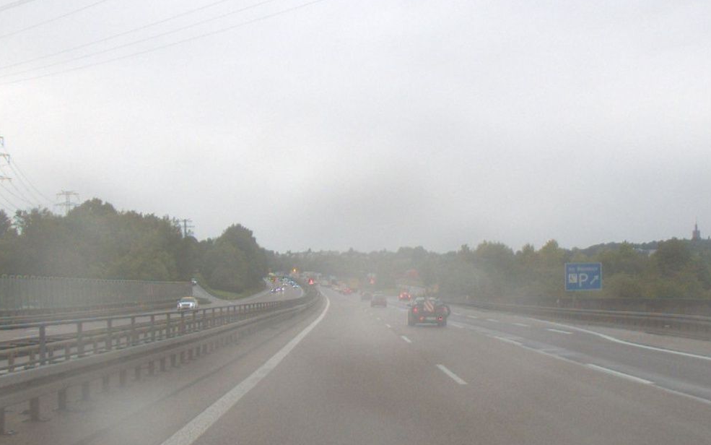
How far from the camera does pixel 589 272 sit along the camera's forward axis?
77711 mm

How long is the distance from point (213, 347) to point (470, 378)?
32.5 feet

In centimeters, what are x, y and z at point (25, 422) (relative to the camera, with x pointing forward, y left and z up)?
(1340, 379, -219)

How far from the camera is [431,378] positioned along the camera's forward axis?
22.7 m

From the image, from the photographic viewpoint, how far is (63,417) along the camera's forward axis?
1416 centimetres

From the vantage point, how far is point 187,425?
1432 cm

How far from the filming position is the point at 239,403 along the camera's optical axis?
55.9ft

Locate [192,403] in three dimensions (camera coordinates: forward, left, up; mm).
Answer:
(16944, 2385, -2514)

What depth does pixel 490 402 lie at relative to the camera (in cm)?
1743

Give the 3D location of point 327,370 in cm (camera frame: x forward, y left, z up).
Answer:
(2494, 61, -303)

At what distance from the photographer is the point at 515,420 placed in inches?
589

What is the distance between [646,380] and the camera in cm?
2242

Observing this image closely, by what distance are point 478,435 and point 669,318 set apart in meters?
41.0

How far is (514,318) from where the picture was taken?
78.3 metres
